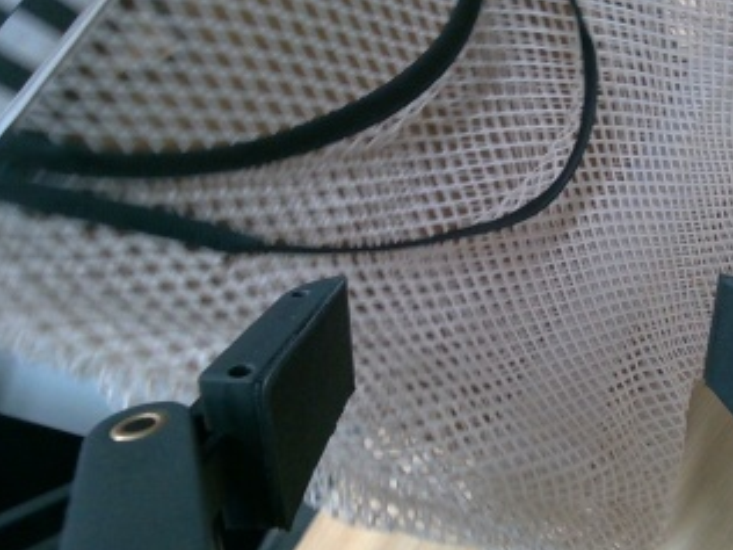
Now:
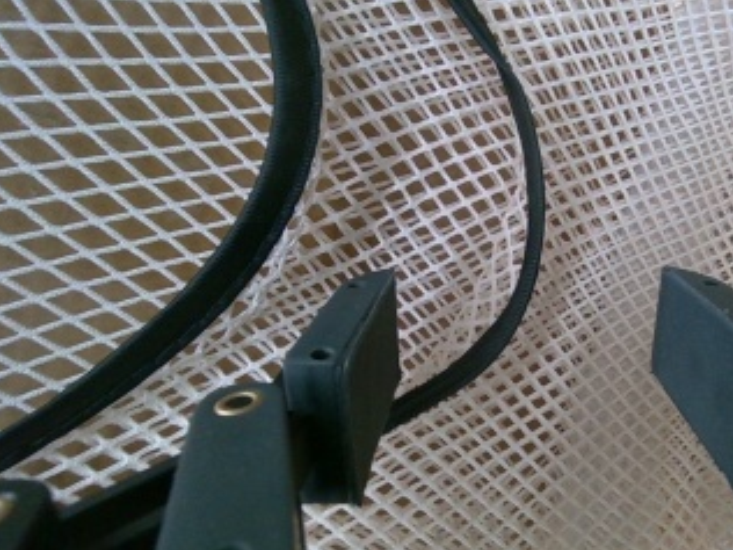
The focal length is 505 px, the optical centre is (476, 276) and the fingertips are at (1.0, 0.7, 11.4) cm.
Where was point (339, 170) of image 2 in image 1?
[449, 90]
